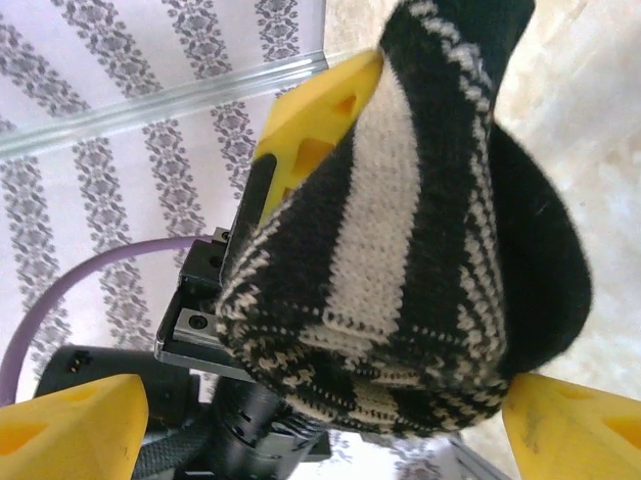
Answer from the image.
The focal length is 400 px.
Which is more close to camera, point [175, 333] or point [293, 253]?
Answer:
Point [293, 253].
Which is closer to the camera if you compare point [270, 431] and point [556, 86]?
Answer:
Point [270, 431].
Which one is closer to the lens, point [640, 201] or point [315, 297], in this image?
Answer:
Point [315, 297].
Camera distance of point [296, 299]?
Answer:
Approximately 62 millimeters.
